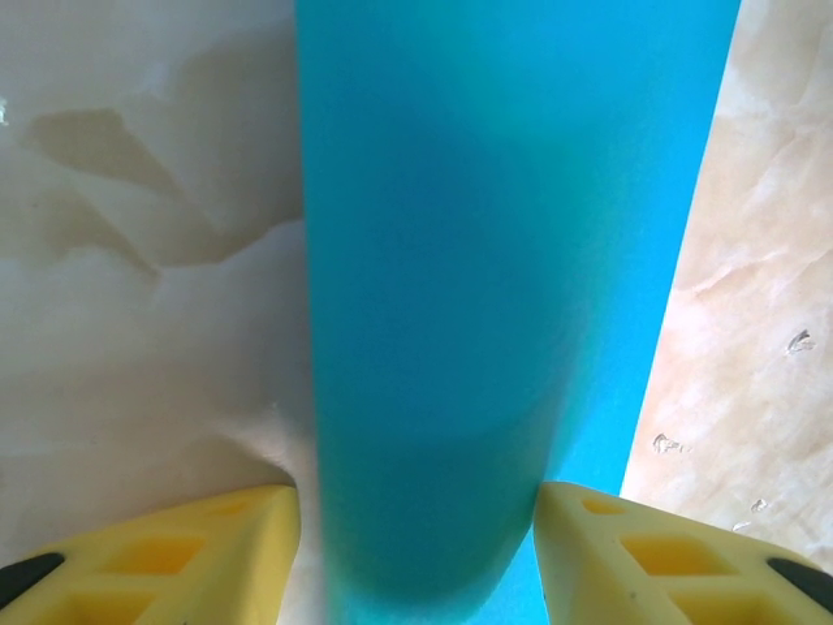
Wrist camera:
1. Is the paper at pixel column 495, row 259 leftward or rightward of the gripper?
right
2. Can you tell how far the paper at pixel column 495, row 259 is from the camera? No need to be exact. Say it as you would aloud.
eight centimetres
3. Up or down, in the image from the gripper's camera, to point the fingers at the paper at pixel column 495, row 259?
up
